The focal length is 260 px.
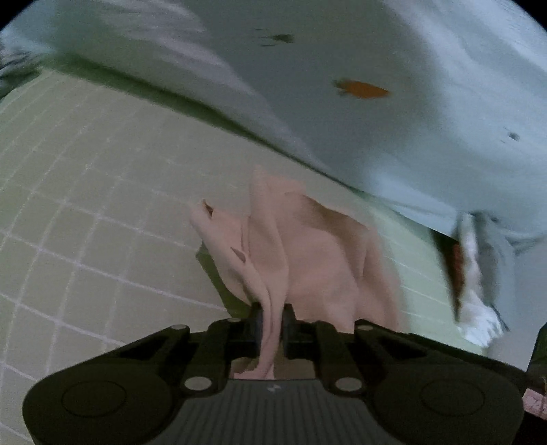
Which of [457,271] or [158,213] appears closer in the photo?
[158,213]

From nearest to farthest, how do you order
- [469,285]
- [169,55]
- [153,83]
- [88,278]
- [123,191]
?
[88,278] < [123,191] < [169,55] < [153,83] < [469,285]

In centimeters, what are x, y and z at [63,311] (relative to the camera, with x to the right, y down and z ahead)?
(-15.5, 4.5, 13.9)

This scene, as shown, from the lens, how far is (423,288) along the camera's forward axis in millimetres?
436

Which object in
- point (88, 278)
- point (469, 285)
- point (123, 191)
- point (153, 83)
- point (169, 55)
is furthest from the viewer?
point (469, 285)

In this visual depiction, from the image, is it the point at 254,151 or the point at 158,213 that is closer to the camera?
the point at 158,213

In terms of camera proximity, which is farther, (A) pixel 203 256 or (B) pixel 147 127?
(B) pixel 147 127

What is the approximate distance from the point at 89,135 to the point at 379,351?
12.92 inches

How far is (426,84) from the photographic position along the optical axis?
0.237 m

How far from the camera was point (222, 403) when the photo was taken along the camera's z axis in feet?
0.170

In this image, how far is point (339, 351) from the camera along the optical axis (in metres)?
0.077

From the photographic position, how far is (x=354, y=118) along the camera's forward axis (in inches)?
12.72

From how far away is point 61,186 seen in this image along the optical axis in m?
0.177

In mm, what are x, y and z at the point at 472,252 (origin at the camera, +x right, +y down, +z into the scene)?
(476, 5, 471)

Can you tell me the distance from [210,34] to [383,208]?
0.438m

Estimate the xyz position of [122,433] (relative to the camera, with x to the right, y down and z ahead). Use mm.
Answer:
(-32, 39, 37)

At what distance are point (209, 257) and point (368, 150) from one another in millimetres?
303

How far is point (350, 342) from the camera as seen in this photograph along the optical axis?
0.090 m

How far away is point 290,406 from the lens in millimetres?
52

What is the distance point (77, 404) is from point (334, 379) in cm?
6.8

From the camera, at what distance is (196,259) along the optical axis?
0.221m

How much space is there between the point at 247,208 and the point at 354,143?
0.694ft

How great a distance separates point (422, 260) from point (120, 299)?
552 mm
